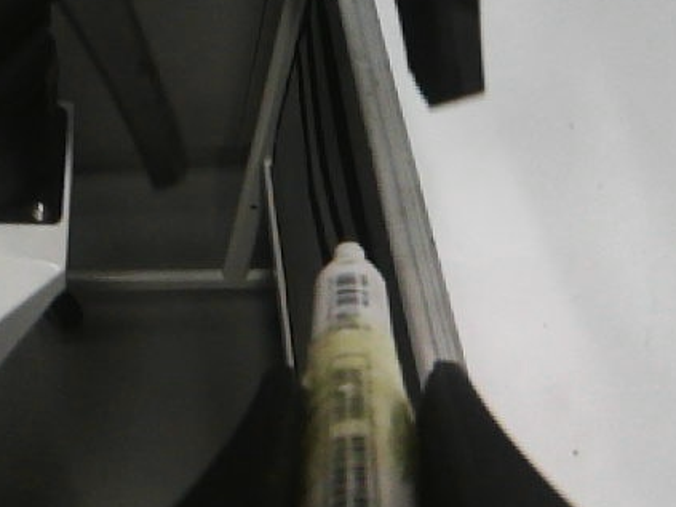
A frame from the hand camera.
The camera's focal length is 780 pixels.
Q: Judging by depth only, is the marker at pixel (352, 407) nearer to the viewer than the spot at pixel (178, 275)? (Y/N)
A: Y
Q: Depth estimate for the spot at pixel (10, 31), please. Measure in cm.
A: 32.5 cm
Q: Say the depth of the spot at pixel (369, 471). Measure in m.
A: 0.089 m
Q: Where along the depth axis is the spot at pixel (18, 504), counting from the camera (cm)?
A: 109.7 cm
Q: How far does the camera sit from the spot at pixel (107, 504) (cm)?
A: 107.4 cm
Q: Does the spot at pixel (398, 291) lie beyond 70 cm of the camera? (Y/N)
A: N
